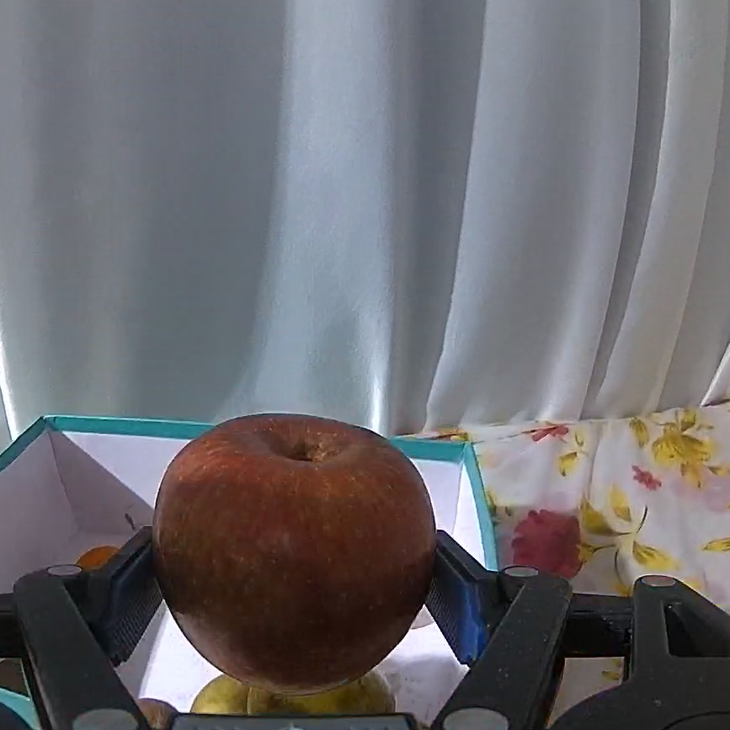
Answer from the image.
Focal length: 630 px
Judging by the image, how wide do you think the big red apple is? Answer in cm. No need to be exact. Say it as you would aloud. five centimetres
Find the depth of the big red apple. Answer in cm. No need to be exact. Say it as you would aloud. ten centimetres
